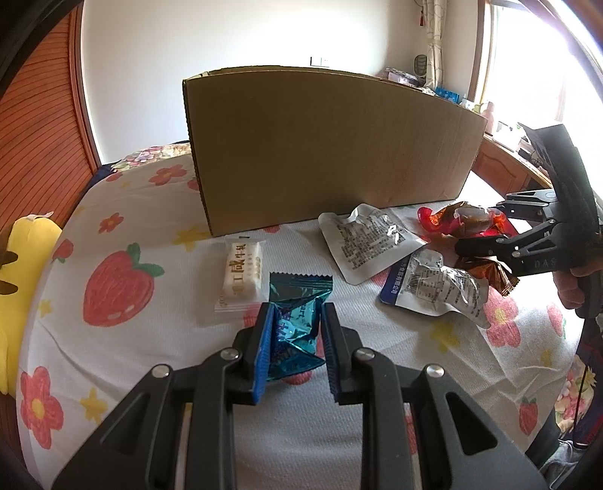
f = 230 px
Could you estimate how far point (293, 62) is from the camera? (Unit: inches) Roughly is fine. About 55 in
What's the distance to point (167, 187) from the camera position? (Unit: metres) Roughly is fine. About 0.24 m
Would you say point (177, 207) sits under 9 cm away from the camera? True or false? False
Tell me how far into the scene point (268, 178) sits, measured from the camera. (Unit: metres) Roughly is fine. About 0.16 m
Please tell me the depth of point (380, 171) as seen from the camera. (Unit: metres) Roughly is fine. About 0.18 m
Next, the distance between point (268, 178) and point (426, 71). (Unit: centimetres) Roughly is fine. About 213 cm
